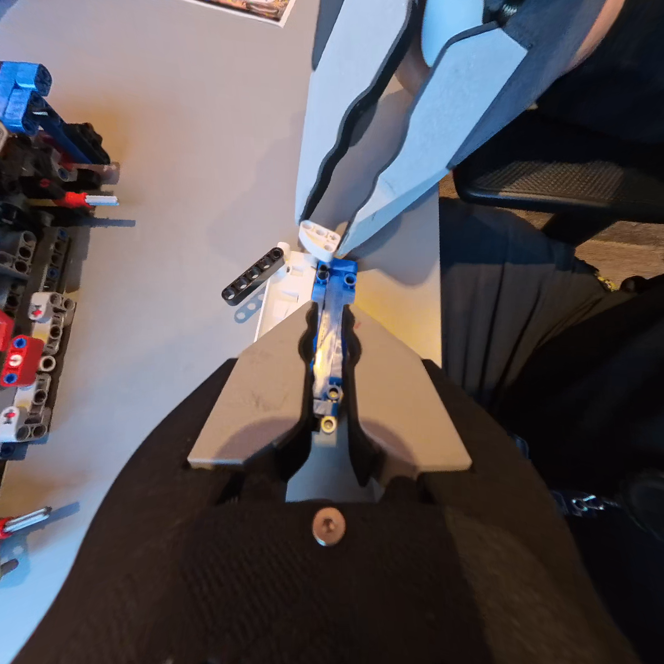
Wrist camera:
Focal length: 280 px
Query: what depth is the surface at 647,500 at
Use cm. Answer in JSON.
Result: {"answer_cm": 13.9}
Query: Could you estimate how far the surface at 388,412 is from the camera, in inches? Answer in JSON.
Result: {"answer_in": 3.0}
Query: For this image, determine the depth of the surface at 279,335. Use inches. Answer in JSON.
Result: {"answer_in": 4.2}
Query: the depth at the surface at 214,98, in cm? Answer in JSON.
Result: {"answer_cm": 19.4}
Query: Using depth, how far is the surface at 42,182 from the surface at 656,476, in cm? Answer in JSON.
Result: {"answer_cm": 33.8}
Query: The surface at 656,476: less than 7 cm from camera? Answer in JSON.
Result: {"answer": false}
